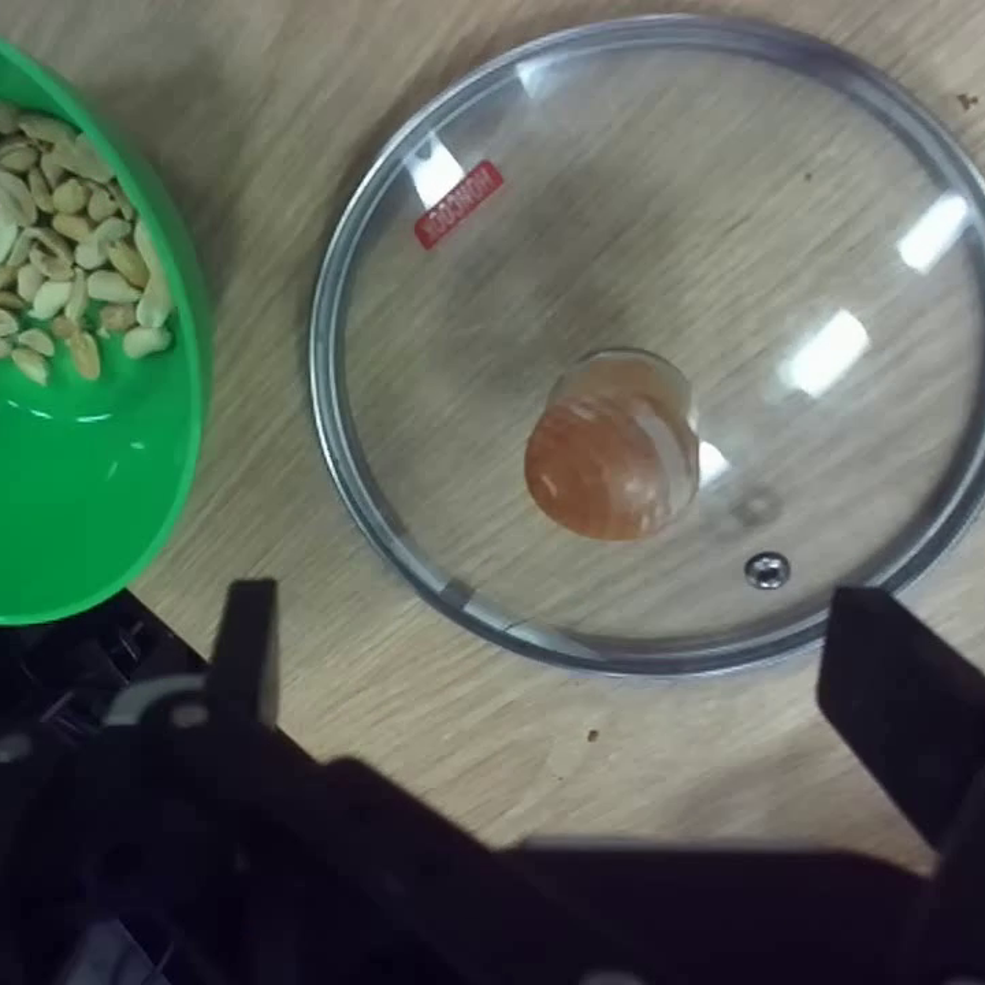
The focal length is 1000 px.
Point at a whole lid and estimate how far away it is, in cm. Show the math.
Position in the image: (725, 248)
Endpoints: (371, 543), (957, 146)
Apparent size = √((957 - 371)² + (543 - 146)²) = 708 px
True size ≈ 17.2 cm
Depth = focal length · true size / apparent size = 1000 · 17.2 / 708 = 24.3 cm
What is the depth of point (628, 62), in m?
0.23
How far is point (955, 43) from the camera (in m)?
0.21
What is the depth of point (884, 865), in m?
0.10
